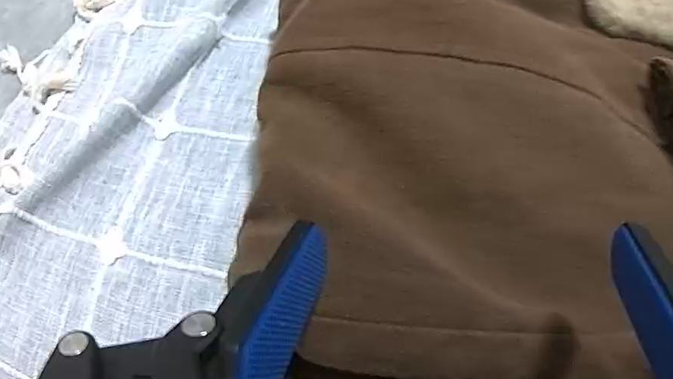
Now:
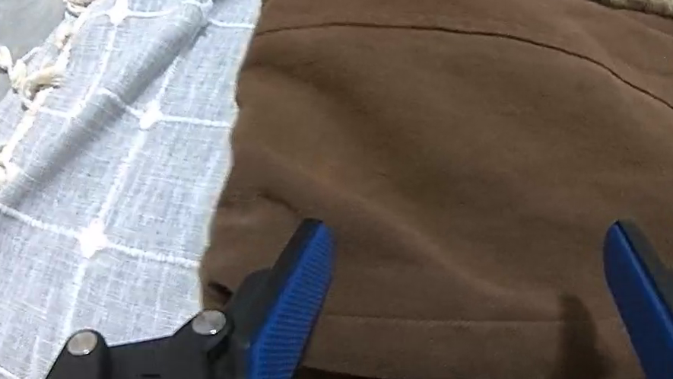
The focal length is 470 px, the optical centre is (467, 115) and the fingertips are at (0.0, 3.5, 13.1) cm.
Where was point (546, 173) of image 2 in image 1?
[553, 194]
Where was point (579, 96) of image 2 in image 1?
[581, 124]
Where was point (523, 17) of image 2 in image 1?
[530, 50]
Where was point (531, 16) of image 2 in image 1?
[537, 48]
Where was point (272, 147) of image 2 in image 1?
[299, 163]
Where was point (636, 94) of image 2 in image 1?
[630, 129]
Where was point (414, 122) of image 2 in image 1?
[431, 145]
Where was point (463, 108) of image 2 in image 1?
[477, 131]
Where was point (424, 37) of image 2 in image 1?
[439, 64]
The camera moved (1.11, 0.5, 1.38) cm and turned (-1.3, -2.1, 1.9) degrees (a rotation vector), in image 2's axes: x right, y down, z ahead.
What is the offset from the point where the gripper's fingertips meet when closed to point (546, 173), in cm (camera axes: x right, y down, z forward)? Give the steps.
Same point in image 1: (553, 194)
Lens distortion: small
Corrected for the turn = (553, 194) rotated by (1.3, 2.1, -1.9) degrees = (573, 180)
Parallax in x = 573 - 546 = 27 px
Pixels from centre = 573 - 467 = 106 px
Depth = (focal length * move right - pixels from centre * move ahead) / parallax = (470 * 1.11 - 106 * 1.38) / 27 = (521.7 - 146.28) / 27 = 375.42 / 27 = 13.9 cm
Right of the camera = (x - centre x) * depth / focal length = (546 - 467) * 13.9 / 470 = 2.3 cm
Down from the camera = (y - centre y) * depth / focal length = (173 - 115) * 13.9 / 470 = 1.7 cm
From the fingertips = (right, down, depth) - fingertips = (2.3, 1.7, 13.9) - (0.0, 3.5, 13.1) = (2.3, -1.8, 0.8) cm
Between the fingers? maybe
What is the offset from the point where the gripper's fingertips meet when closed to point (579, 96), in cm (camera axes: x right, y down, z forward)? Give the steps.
Same point in image 1: (581, 124)
Lens distortion: small
Corrected for the turn = (581, 124) rotated by (1.3, 2.1, -1.9) degrees = (599, 109)
Parallax in x = 599 - 579 = 20 px
Pixels from centre = 599 - 467 = 132 px
Depth = (focal length * move right - pixels from centre * move ahead) / parallax = (470 * 1.11 - 132 * 1.38) / 20 = (521.7 - 182.16) / 20 = 339.54 / 20 = 17.0 cm
Right of the camera = (x - centre x) * depth / focal length = (579 - 467) * 17.0 / 470 = 4.1 cm
Down from the camera = (y - centre y) * depth / focal length = (96 - 115) * 17.0 / 470 = -0.7 cm
From the fingertips = (right, down, depth) - fingertips = (4.1, -0.7, 17.0) - (0.0, 3.5, 13.1) = (4.1, -4.2, 3.9) cm
Between the fingers? no
